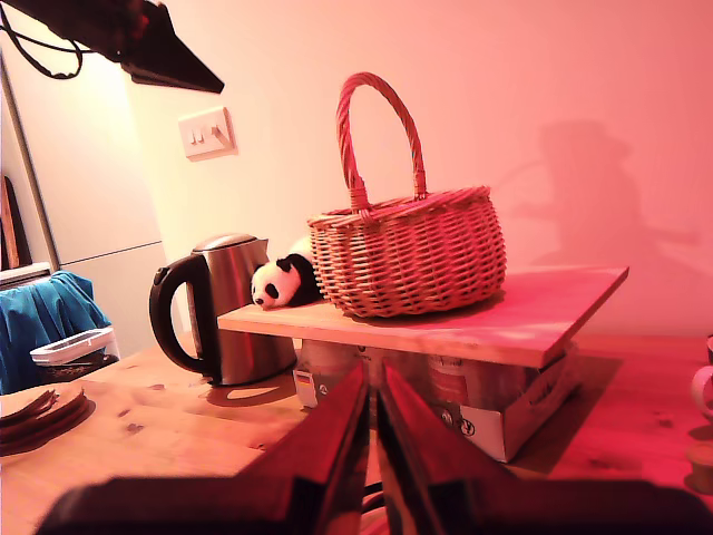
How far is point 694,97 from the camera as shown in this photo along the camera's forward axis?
0.67 metres

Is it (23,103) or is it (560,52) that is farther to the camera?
(23,103)

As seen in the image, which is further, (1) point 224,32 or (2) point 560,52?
(1) point 224,32

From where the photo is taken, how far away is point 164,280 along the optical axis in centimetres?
74.7

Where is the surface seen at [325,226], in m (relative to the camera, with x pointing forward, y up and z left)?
(0.537, 0.043, 0.040)

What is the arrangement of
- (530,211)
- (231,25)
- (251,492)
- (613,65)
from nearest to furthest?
1. (251,492)
2. (613,65)
3. (530,211)
4. (231,25)

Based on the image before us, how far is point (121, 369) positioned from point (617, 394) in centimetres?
87.7

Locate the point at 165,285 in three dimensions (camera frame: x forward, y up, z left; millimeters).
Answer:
(749, -27, 291)

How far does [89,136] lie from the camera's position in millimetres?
1795

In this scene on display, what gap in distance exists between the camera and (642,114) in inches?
27.48

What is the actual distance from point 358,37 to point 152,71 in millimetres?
501

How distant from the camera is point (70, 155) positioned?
187.3 centimetres

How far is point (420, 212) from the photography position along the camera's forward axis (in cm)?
50.4

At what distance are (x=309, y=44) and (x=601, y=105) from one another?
0.51 meters

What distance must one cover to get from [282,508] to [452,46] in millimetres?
844

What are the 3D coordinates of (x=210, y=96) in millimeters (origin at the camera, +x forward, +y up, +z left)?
(1068, 360, 321)

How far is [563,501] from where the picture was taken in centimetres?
5.4

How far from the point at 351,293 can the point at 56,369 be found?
2.859 feet

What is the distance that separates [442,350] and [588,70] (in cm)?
49.2

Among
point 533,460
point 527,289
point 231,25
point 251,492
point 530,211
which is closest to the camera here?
point 251,492

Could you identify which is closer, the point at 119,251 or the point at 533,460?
the point at 533,460

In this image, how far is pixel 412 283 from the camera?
513 mm

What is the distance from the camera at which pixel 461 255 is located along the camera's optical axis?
523mm
